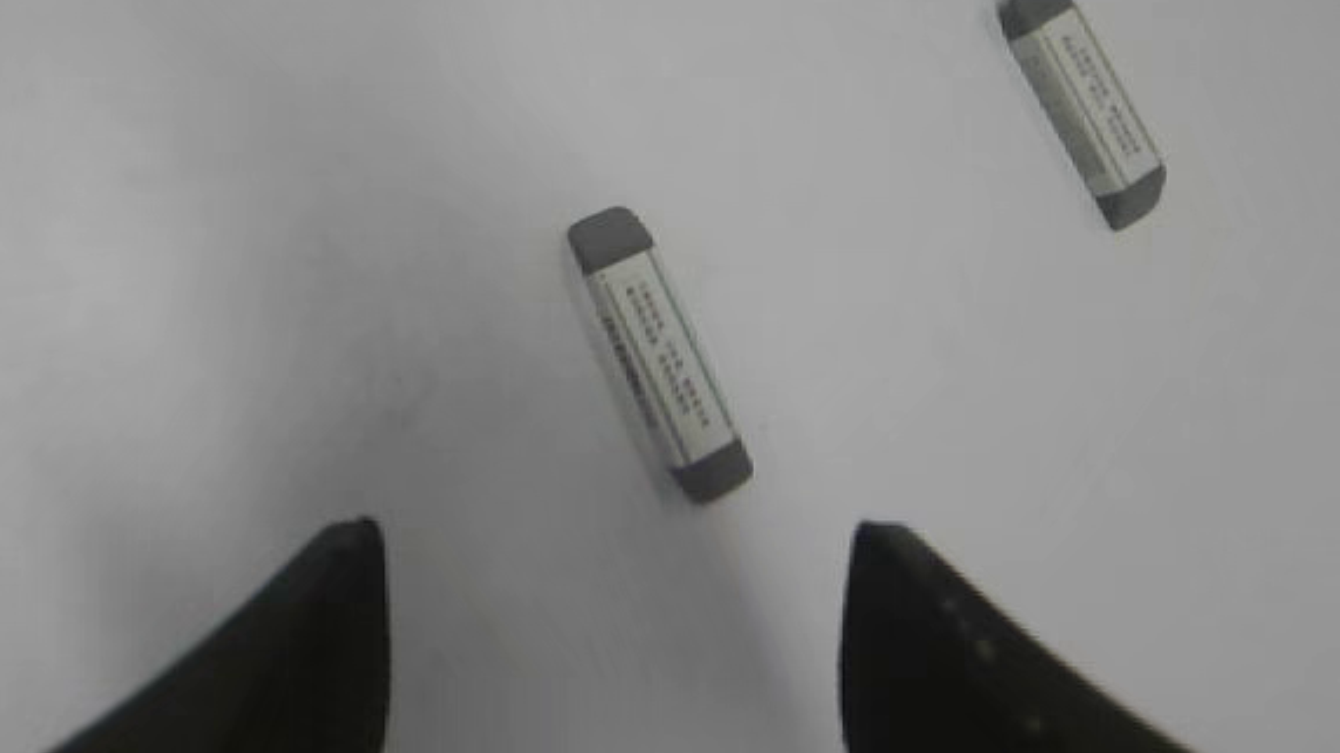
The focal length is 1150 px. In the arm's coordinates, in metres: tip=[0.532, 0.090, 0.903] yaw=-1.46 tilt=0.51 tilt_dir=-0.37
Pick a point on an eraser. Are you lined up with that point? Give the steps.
Eraser: pixel (644, 317)
Where the gripper would land: (451, 516)
Offset right in the image: about 0.040 m
Offset up in the image: about 0.042 m
Image right, in the arm's axes = (cos(yaw), sin(yaw)) = (cos(-1.46), sin(-1.46)) = (0.111, -0.994)
Image up, in the arm's axes = (-sin(yaw), cos(yaw)) = (0.994, 0.111)
Move = offset right * image right + offset up * image up = 0.040 * (0.111, -0.994) + 0.042 * (0.994, 0.111) = (0.046, -0.035) m
New position = tip + move = (0.532, 0.090) + (0.046, -0.035) = (0.578, 0.055) m
Length of the move = sqrt(0.046^2 + (-0.035)^2) = 0.058 m
Lined up (within 0.02 m)? 0.058 >= 0.02, so no
